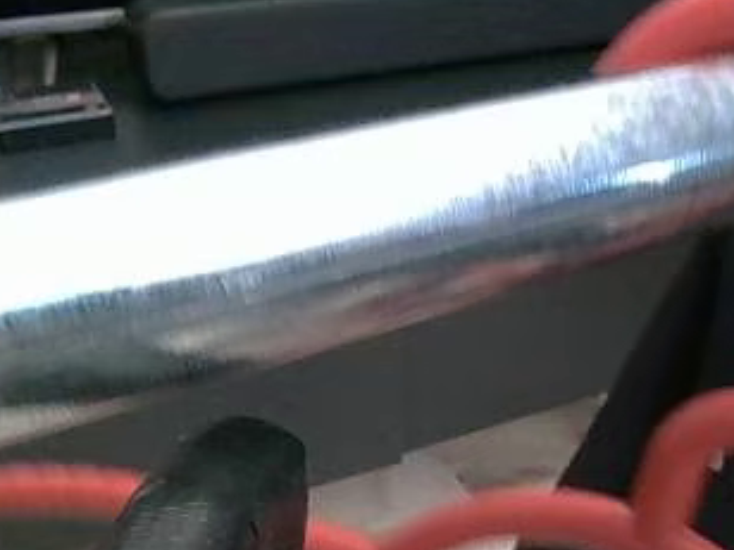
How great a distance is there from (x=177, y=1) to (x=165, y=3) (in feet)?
0.037

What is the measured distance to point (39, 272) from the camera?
3.26 inches

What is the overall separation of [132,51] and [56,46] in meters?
0.083

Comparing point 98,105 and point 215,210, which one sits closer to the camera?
point 215,210

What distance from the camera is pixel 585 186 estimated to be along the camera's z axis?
10.2cm

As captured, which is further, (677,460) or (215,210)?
(677,460)

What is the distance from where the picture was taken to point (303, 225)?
9.1cm

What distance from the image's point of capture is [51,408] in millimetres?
79

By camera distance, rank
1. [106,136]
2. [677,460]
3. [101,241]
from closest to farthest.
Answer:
[101,241] → [677,460] → [106,136]

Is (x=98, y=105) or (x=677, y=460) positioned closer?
(x=677, y=460)

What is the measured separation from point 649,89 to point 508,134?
0.019 metres

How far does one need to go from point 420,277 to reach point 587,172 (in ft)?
0.072

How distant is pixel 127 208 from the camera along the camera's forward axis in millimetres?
88

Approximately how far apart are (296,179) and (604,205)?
0.033 metres

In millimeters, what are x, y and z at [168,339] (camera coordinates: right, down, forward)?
(-16, 6, 83)

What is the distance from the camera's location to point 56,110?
2.883ft

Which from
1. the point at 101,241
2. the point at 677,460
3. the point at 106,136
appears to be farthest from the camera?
the point at 106,136

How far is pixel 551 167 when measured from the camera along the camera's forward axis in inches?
3.98

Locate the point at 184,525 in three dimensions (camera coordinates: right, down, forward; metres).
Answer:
(-0.014, 0.020, 0.077)

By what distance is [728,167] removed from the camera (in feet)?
0.353

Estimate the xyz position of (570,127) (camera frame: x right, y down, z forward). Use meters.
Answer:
(0.022, -0.016, 0.103)

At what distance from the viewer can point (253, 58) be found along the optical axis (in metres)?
0.918

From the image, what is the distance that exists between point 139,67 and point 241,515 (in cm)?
90.0
